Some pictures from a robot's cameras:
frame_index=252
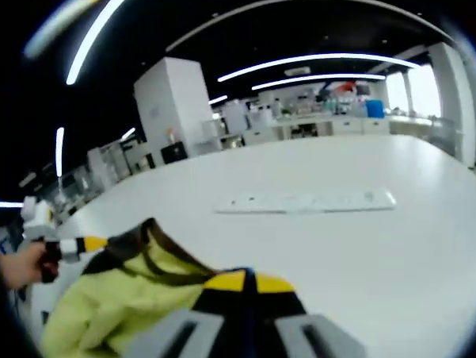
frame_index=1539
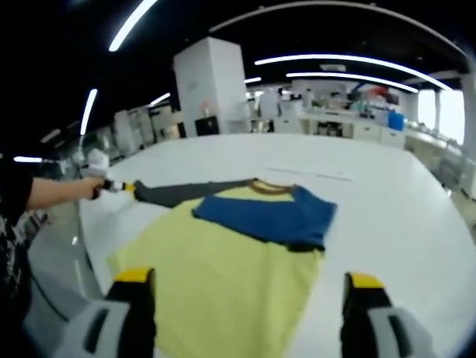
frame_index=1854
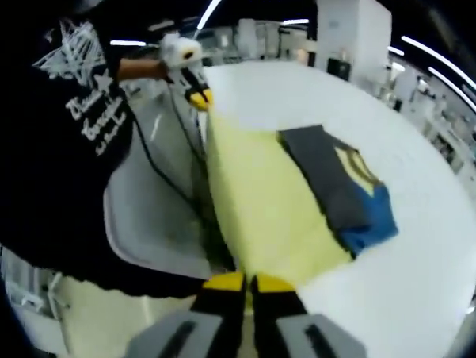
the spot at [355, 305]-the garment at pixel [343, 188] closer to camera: spot at [355, 305]
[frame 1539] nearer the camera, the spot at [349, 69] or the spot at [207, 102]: spot at [207, 102]
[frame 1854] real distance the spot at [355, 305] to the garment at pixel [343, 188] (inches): 9
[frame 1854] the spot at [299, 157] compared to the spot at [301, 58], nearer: spot at [299, 157]
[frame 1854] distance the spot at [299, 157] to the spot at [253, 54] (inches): 220
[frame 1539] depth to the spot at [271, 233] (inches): 11
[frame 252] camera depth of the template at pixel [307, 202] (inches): 10
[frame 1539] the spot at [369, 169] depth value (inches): 18
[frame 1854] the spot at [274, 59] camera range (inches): 181
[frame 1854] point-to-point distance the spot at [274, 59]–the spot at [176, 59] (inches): 237
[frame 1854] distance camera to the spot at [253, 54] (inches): 168
